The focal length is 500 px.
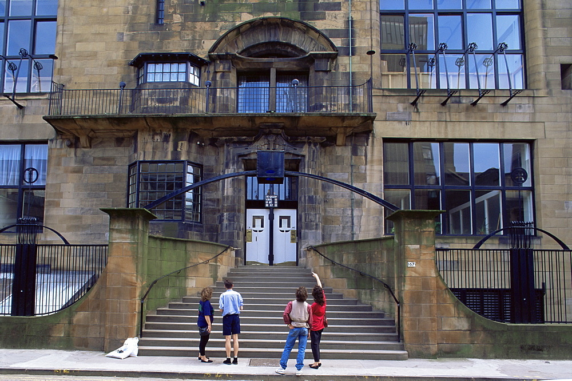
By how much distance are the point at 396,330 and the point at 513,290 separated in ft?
9.39

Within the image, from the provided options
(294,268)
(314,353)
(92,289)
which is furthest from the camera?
(294,268)

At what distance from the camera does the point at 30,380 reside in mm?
8844

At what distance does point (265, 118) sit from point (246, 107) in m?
1.63

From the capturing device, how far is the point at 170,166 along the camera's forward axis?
17.2 metres

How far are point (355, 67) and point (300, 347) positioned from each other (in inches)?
457

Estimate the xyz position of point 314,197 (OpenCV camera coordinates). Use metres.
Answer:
(0.99, 0.22, 17.17)

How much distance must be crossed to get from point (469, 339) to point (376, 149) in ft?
26.5

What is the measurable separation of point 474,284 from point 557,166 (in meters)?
5.53

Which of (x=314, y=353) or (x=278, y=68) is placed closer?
(x=314, y=353)

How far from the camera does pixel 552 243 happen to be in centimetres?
1706

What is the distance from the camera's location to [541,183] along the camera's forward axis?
56.7 feet

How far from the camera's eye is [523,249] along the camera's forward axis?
11.6 metres

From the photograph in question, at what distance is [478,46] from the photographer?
18703 millimetres

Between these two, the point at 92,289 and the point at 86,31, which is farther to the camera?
the point at 86,31

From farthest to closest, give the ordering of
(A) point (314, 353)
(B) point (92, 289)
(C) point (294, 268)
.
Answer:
1. (C) point (294, 268)
2. (B) point (92, 289)
3. (A) point (314, 353)

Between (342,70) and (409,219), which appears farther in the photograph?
(342,70)

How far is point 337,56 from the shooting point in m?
18.1

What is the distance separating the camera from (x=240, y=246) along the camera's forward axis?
1731 cm

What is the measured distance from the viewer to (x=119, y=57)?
60.3ft

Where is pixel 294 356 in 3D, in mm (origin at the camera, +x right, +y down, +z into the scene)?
(177, 3556, 10742)

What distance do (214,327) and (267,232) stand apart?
653 cm

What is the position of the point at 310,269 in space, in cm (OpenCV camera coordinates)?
(76, 247, 1575)
